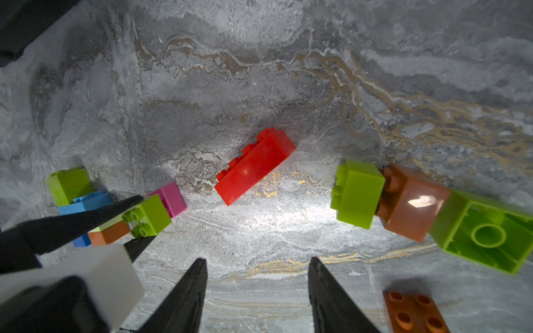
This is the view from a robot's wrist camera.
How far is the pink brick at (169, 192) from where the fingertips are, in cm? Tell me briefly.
roughly 14.3 centimetres
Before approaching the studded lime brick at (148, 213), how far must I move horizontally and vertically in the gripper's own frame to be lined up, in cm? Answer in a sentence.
You'd move 10.7 centimetres left and 3.3 centimetres down.
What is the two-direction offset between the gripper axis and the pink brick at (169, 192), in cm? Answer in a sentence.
The sideways and vertical offset from the gripper's axis to the pink brick at (169, 192) is 9.7 centimetres left and 2.8 centimetres down.
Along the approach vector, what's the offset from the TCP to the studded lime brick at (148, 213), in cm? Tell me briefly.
About 7.7 centimetres along the axis.
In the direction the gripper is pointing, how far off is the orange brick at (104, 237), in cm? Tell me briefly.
Roughly 10.1 centimetres.
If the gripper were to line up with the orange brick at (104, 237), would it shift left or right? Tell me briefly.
Looks like left.
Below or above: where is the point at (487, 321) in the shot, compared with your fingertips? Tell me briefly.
In the shot, the point at (487, 321) is below the fingertips.
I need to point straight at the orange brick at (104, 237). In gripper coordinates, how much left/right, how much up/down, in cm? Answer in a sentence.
It's 19.0 centimetres left and 9.0 centimetres down in the gripper's frame.
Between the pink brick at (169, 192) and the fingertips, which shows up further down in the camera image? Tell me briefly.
The fingertips are further down in the camera image.
